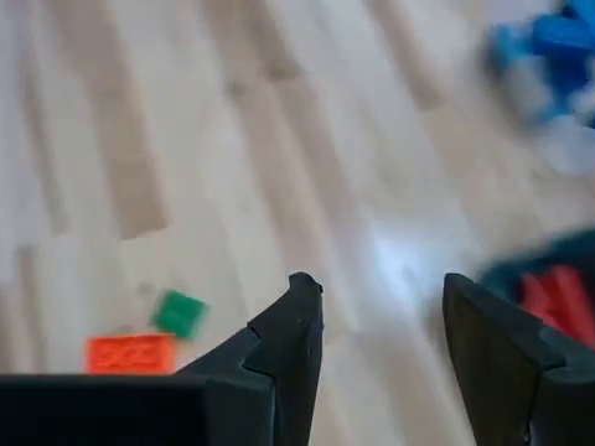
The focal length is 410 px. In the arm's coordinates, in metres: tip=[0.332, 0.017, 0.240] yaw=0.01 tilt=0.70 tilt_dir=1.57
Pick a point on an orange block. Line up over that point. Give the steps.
Orange block: at (138, 353)
Spot straight below the gripper: (349, 344)
Offset right in the image ≈ -0.166 m
Offset up in the image ≈ -0.010 m
Image right, in the arm's axes = (cos(yaw), sin(yaw)) = (cos(0.01), sin(0.01)) = (1.000, 0.010)
Image up, in the arm's axes = (-sin(yaw), cos(yaw)) = (-0.010, 1.000)
Move = offset right * image right + offset up * image up = -0.166 * (1.000, 0.010) + (-0.010) * (-0.010, 1.000) = (-0.166, -0.012) m
New position = tip + move = (0.332, 0.017) + (-0.166, -0.012) = (0.166, 0.005) m
Distance to move = sqrt((-0.166)^2 + (-0.012)^2) = 0.166 m
Lined up before the move (within 0.02 m)? 0.166 >= 0.02, so no
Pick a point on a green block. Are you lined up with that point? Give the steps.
Green block: at (181, 311)
Spot straight below the gripper: (349, 344)
Offset right in the image ≈ -0.138 m
Offset up in the image ≈ 0.022 m
Image right, in the arm's axes = (cos(yaw), sin(yaw)) = (cos(0.01), sin(0.01)) = (1.000, 0.010)
Image up, in the arm's axes = (-sin(yaw), cos(yaw)) = (-0.010, 1.000)
Move = offset right * image right + offset up * image up = -0.138 * (1.000, 0.010) + 0.022 * (-0.010, 1.000) = (-0.138, 0.021) m
New position = tip + move = (0.332, 0.017) + (-0.138, 0.021) = (0.194, 0.038) m
Distance to move = sqrt((-0.138)^2 + 0.021^2) = 0.140 m
Lined up (within 0.02 m)? 0.140 >= 0.02, so no
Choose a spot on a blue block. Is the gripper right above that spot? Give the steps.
Blue block: at (564, 39)
Spot straight below the gripper: (349, 344)
Offset right in the image ≈ 0.204 m
Offset up in the image ≈ 0.277 m
Image right, in the arm's axes = (cos(yaw), sin(yaw)) = (cos(0.01), sin(0.01)) = (1.000, 0.010)
Image up, in the arm's axes = (-sin(yaw), cos(yaw)) = (-0.010, 1.000)
Move = offset right * image right + offset up * image up = 0.204 * (1.000, 0.010) + 0.277 * (-0.010, 1.000) = (0.201, 0.279) m
New position = tip + move = (0.332, 0.017) + (0.201, 0.279) = (0.533, 0.296) m
Distance to move = sqrt(0.201^2 + 0.279^2) = 0.344 m
Lined up (within 0.02 m)? 0.344 >= 0.02, so no
